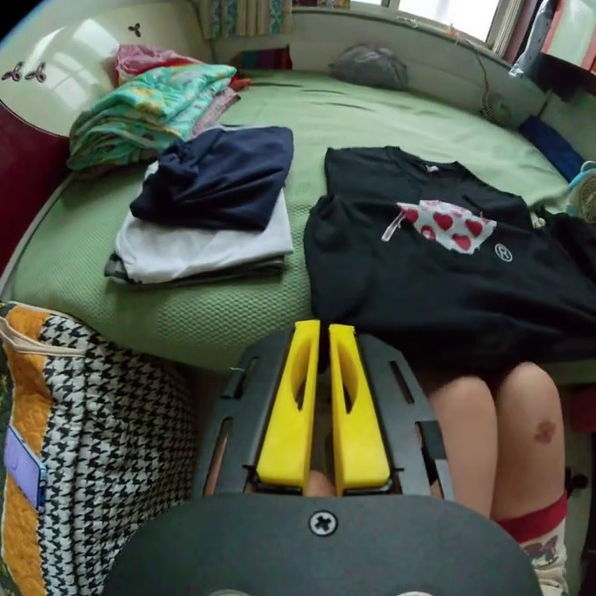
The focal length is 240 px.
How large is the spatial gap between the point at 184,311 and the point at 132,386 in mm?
247

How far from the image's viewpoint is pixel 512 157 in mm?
761

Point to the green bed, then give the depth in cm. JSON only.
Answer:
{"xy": [255, 315], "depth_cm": 37.6}

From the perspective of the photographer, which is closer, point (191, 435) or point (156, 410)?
point (156, 410)

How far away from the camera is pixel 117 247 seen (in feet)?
1.25

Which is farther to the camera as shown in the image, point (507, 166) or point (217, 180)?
point (507, 166)

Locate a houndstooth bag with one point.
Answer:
[82,472]

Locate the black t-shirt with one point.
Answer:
(464, 280)

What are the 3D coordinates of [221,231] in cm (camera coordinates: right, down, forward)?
(-13.5, -11.8, 42.1)

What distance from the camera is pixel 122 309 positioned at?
37.6 cm

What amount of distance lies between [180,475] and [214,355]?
0.53 meters

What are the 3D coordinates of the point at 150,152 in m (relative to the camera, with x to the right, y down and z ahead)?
(-0.421, -0.420, 0.572)

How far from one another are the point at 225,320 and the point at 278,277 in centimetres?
10.9

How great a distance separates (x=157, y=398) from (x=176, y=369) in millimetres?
128

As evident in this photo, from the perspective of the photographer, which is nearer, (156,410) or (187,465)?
(156,410)

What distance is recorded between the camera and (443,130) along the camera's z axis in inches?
31.12

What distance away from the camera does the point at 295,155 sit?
1.869 ft

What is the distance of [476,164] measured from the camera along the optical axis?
0.63 meters

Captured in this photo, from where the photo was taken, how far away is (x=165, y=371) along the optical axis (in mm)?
551

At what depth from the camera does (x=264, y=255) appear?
0.39 m
